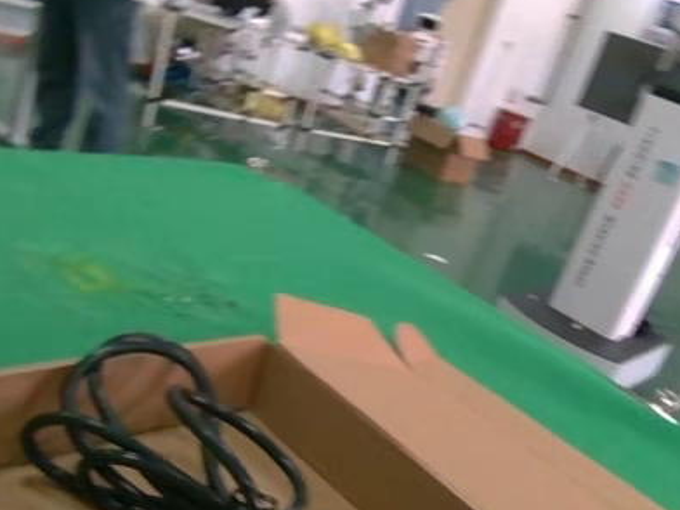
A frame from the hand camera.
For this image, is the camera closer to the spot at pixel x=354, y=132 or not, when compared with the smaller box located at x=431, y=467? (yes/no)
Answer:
No
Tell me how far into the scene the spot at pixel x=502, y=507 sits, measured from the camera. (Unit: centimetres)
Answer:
35.8 centimetres
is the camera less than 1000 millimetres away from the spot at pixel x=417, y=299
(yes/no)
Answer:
Yes
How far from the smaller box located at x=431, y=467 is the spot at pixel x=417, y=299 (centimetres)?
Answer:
38.7 centimetres
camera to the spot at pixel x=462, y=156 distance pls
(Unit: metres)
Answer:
5.558 metres
